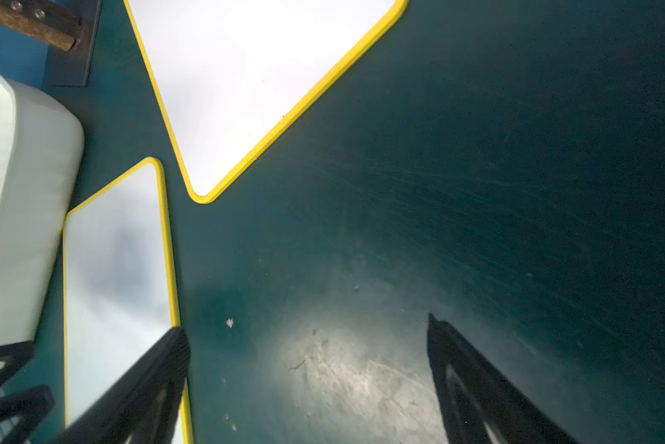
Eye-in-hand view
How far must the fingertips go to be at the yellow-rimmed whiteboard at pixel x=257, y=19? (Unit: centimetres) 21.4
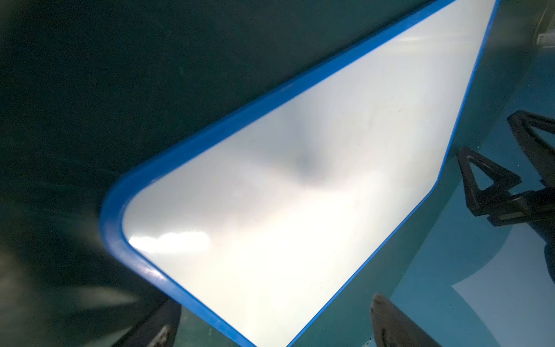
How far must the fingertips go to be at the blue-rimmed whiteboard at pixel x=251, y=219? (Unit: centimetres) 3.5
